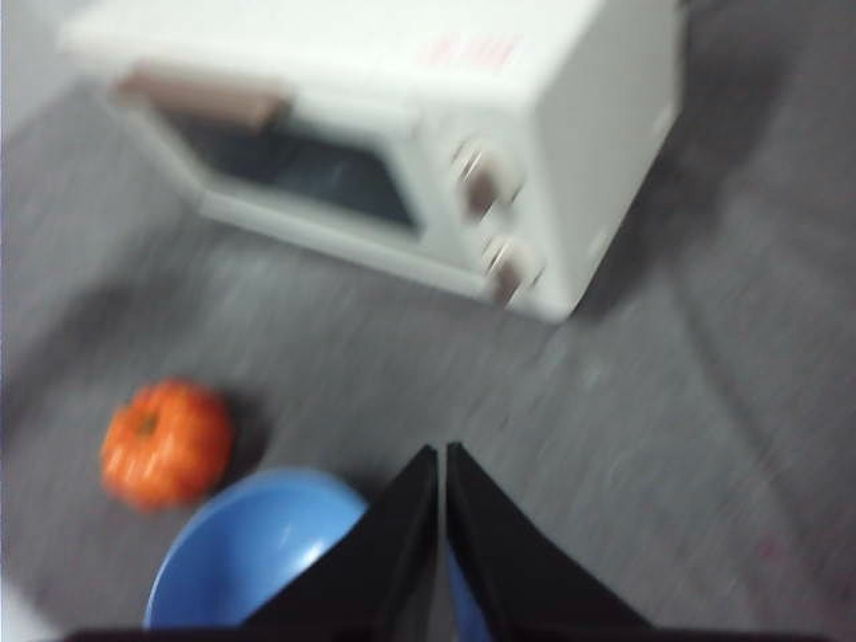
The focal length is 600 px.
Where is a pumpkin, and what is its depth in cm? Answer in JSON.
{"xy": [166, 444], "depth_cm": 38.6}
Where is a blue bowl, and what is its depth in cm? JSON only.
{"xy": [254, 546], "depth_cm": 36.9}
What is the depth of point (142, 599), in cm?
38.6
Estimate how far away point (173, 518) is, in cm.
41.3
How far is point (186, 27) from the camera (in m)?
0.361
